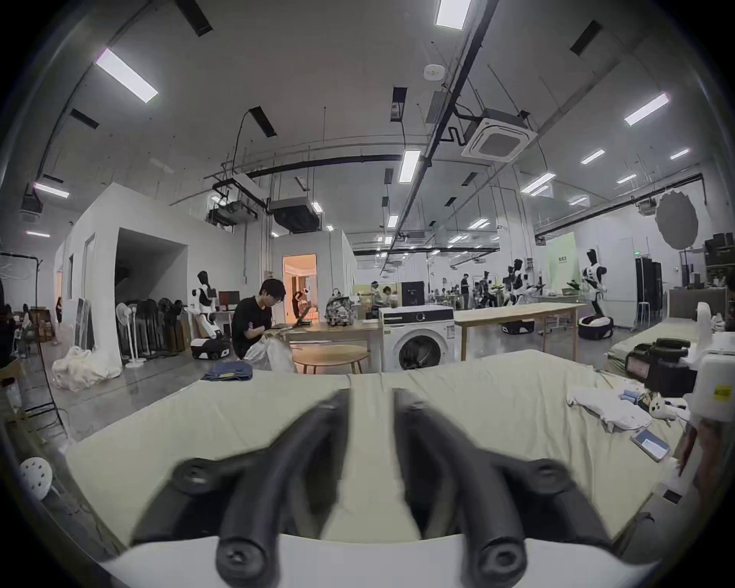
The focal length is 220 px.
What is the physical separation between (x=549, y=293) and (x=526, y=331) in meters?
1.226

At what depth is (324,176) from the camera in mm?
6888

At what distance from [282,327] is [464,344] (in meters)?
1.605

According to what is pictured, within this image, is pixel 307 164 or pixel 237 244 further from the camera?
pixel 237 244

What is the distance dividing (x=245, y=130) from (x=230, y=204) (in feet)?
6.693

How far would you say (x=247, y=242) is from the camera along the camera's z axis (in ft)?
19.283

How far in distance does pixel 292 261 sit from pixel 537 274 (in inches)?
317.29

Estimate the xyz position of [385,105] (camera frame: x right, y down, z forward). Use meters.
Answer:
(0.403, -4.387, 3.800)

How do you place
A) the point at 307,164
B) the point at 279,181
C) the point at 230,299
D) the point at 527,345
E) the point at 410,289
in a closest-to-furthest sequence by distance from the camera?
the point at 527,345
the point at 307,164
the point at 230,299
the point at 279,181
the point at 410,289

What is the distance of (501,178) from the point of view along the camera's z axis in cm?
578.9

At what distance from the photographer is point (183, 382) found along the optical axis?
202.4 centimetres

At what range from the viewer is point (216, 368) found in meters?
0.995

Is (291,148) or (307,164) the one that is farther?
(291,148)

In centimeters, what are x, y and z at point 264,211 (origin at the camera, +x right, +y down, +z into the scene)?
(-316.6, -255.8, 589.0)

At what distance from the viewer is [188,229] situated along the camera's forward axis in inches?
150.74

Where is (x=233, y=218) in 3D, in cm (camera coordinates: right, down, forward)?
(-381.3, -217.1, 521.3)

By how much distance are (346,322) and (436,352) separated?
0.814 meters

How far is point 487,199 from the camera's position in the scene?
6.655 m

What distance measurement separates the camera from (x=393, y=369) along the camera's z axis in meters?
1.674

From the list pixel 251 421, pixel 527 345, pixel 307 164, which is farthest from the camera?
pixel 307 164

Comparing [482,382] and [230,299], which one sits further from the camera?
[230,299]

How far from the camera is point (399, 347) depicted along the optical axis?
1676 mm

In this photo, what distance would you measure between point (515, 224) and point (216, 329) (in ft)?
27.461
